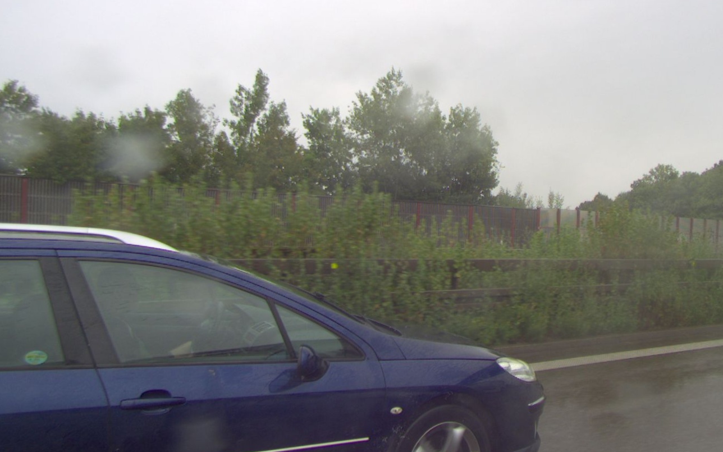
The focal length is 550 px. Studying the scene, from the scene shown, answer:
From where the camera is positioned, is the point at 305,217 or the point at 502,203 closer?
the point at 305,217

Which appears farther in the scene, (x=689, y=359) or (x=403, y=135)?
(x=403, y=135)

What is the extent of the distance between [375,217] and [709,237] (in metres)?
9.35

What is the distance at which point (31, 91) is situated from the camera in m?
27.5

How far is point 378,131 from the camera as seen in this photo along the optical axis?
108 feet

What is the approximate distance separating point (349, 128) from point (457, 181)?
28.9 ft

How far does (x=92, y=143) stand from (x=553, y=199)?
104ft

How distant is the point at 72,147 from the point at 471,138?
2246 cm

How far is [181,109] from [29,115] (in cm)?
662

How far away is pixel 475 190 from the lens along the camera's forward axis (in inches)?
1509

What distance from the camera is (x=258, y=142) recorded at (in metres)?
31.2

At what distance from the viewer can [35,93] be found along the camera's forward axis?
90.7 ft

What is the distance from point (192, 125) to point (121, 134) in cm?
336

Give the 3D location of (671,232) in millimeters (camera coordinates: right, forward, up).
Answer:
(6211, 10666, -110)

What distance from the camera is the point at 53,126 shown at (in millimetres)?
23816

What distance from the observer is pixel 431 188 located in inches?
1413

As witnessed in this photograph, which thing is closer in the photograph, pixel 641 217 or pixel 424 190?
pixel 641 217

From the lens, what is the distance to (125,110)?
2718cm

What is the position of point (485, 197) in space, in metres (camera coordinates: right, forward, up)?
(9.15, 39.94, 1.97)

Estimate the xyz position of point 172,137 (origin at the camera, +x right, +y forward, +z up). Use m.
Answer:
(-9.72, 29.42, 4.41)

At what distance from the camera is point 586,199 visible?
9600 mm

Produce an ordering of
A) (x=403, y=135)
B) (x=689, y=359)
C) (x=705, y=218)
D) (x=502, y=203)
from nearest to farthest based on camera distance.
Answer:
(x=689, y=359)
(x=705, y=218)
(x=403, y=135)
(x=502, y=203)

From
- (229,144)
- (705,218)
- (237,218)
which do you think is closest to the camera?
(237,218)
